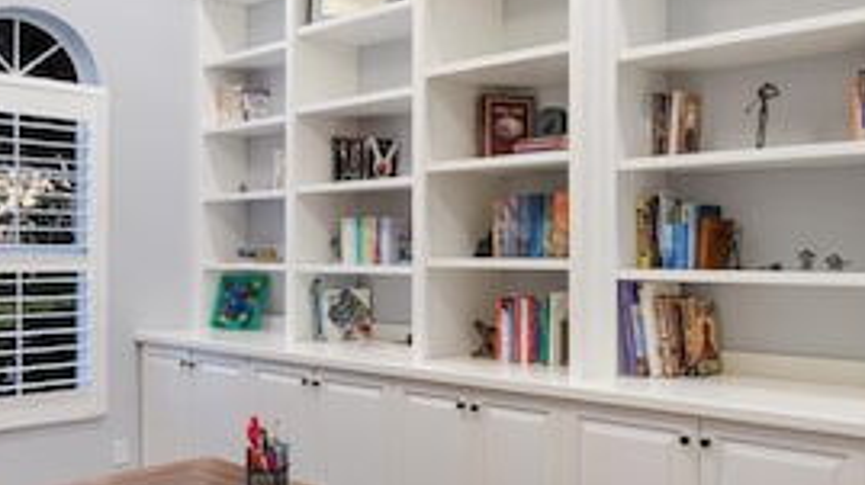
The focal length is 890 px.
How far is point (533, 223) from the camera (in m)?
3.238
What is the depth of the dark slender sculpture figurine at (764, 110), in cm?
286.1
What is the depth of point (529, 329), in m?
3.150
